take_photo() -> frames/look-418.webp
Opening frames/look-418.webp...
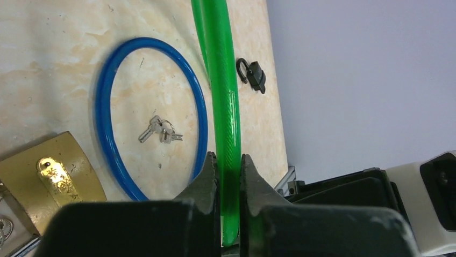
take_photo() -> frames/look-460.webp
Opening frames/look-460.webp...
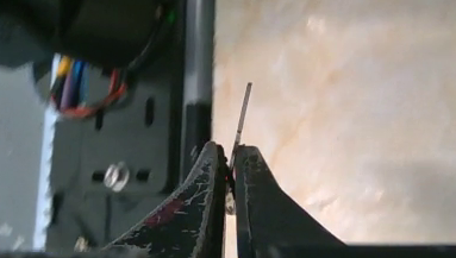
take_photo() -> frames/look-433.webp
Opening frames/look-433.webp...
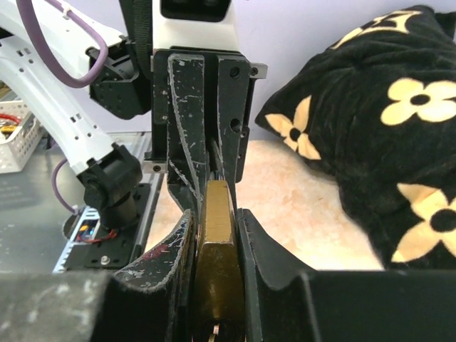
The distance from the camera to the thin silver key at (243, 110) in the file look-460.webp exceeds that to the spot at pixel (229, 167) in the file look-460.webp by 134 mm.
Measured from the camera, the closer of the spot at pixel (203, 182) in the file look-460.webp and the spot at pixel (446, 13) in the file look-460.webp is the spot at pixel (203, 182) in the file look-460.webp.
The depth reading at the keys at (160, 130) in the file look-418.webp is 282 mm.
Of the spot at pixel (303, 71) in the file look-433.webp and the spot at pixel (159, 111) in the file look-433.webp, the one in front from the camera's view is the spot at pixel (159, 111) in the file look-433.webp.
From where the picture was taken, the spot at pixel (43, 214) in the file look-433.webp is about 584 mm away.
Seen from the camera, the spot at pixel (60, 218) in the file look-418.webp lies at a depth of 38 mm.
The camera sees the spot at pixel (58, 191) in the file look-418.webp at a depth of 161 mm.
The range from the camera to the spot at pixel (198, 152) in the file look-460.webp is 276 mm.
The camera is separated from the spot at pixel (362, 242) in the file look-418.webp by 36 mm.
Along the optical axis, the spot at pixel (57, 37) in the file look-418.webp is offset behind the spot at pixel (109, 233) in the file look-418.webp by 150 mm.
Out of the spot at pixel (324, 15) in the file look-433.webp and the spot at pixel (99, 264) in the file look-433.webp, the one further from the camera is the spot at pixel (324, 15) in the file look-433.webp.
